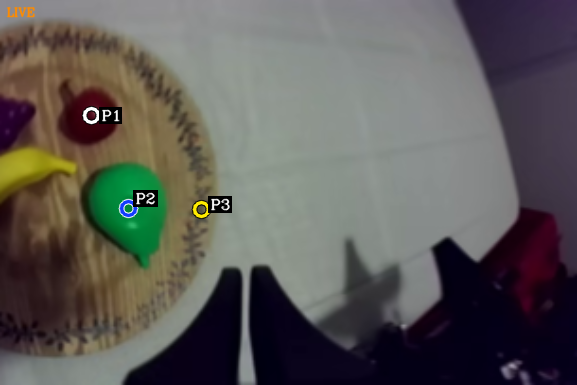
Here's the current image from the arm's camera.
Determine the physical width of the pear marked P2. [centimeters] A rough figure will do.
8
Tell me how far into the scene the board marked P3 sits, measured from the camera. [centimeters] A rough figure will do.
40
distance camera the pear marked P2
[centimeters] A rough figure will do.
32
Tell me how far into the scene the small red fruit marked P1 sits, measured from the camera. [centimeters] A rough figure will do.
33
